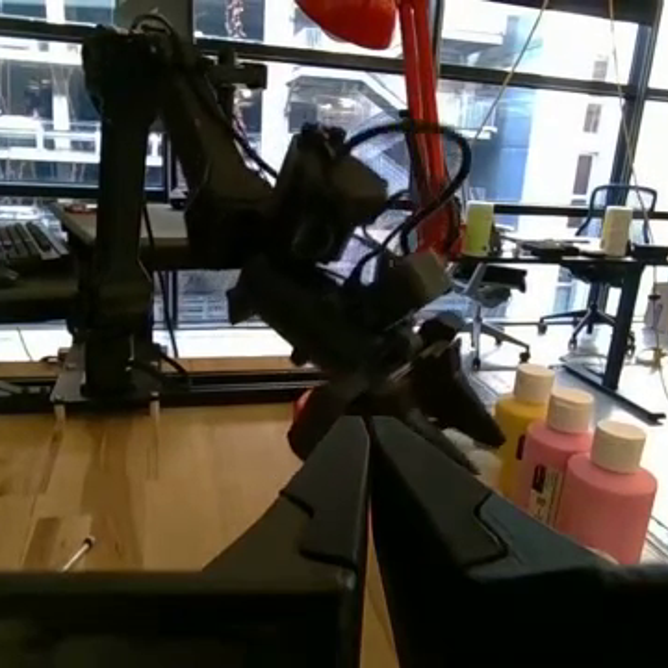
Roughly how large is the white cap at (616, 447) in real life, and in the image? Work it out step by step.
True size ≈ 2.7 cm
Edges: (612, 469), (622, 424)
Size in the image = √((622 - 612)² + (469 - 424)²) = 46 px
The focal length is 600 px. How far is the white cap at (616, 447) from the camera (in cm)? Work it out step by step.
Distance = focal length × true size / size in the image = 600 × 2.7 / 46 = 35.2 cm
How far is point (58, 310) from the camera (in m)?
1.003
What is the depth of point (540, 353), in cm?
366.1
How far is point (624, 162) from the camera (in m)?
3.925
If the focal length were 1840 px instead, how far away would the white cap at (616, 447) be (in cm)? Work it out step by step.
Distance = focal length × true size / size in the image = 1840 × 2.7 / 46 = 108.0 cm
